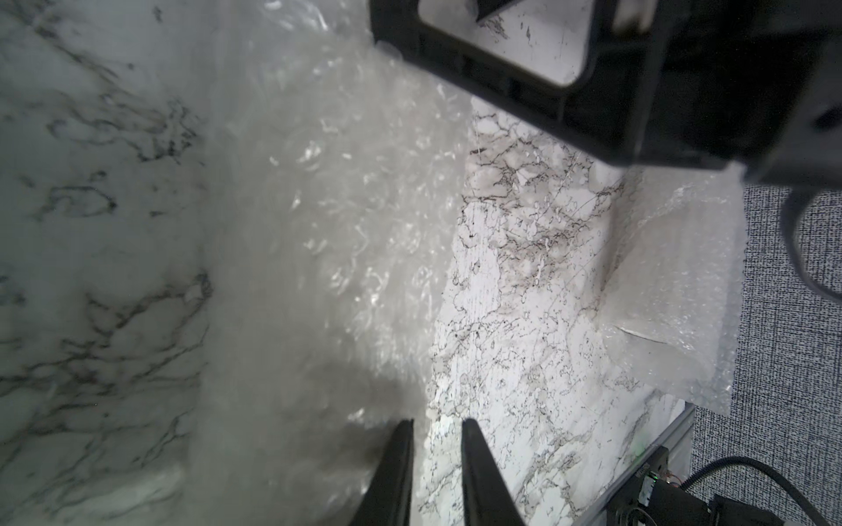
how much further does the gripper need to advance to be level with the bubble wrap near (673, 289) ~152mm
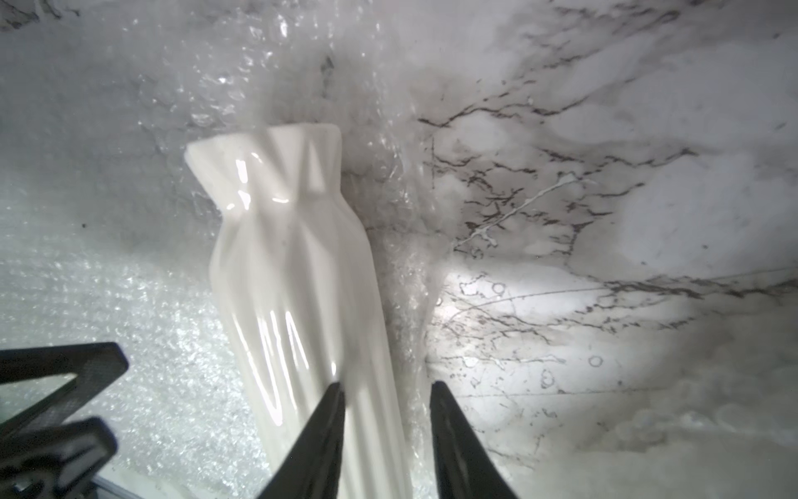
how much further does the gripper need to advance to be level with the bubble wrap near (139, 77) ~95mm
